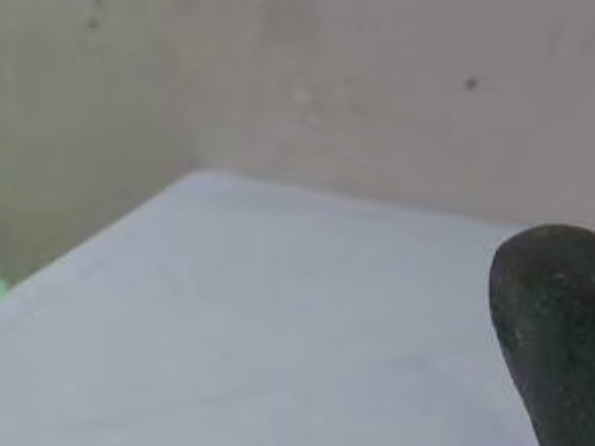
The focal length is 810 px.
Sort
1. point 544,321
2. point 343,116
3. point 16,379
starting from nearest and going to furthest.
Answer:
1. point 544,321
2. point 16,379
3. point 343,116

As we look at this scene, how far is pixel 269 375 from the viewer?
0.42 m

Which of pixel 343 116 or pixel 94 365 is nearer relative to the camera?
pixel 94 365

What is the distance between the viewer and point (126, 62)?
0.81 metres

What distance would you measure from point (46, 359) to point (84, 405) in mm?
47

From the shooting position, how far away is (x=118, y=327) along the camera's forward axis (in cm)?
44.5

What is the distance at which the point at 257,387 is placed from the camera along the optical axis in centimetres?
40.6

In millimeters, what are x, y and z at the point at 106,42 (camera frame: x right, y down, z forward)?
(-196, -186, 808)

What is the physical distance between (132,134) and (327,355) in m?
0.45

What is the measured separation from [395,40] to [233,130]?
18.0cm

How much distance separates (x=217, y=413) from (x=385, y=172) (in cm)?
50.1

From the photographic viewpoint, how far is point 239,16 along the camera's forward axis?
801 mm

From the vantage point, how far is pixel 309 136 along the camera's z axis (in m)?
0.83

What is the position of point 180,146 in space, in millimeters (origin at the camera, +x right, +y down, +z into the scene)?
(-123, -80, 831)

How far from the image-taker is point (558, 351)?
0.299 feet

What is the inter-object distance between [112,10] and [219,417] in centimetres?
54.6

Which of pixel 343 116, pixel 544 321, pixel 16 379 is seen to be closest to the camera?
pixel 544 321

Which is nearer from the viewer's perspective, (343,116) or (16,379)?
(16,379)

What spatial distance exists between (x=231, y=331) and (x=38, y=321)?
0.11 metres

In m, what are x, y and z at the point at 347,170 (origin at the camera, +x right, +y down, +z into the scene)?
(0.048, -0.054, 0.840)

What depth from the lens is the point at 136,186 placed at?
0.84 metres

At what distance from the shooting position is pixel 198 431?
36.0 centimetres

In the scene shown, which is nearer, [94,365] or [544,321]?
[544,321]
